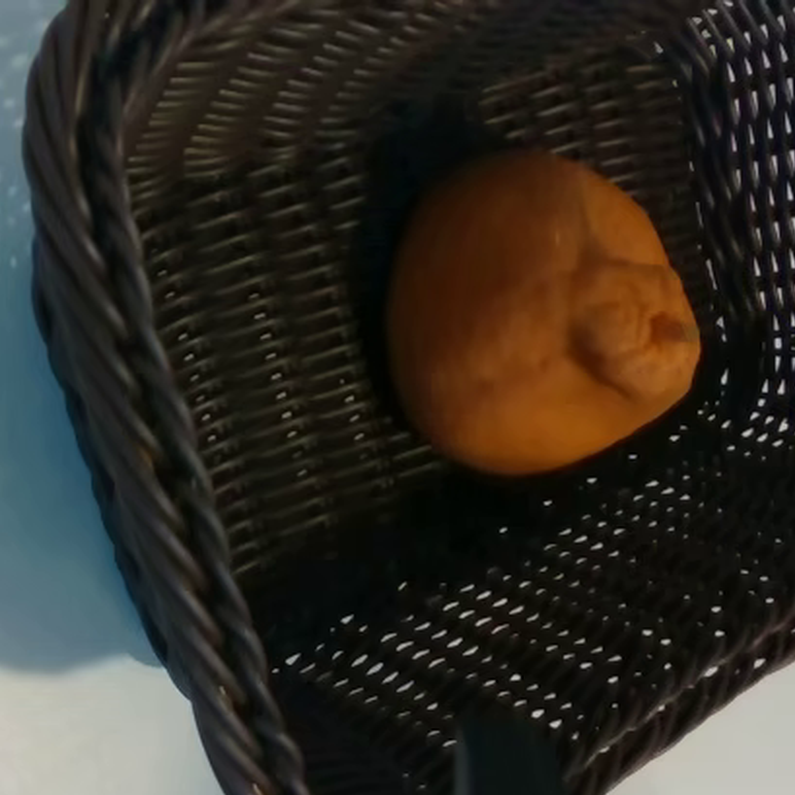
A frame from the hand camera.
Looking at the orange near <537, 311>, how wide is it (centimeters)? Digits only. 7.7
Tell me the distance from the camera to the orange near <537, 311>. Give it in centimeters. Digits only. 25.3
